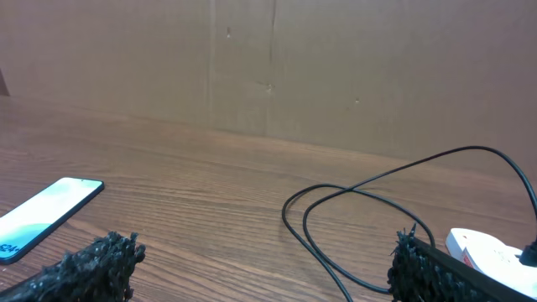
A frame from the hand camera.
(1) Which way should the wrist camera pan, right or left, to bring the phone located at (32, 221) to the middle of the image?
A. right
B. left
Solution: B.
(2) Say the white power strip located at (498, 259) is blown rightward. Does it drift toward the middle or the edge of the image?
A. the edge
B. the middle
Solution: A.
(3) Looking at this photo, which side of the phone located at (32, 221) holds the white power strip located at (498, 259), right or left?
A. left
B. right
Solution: B.
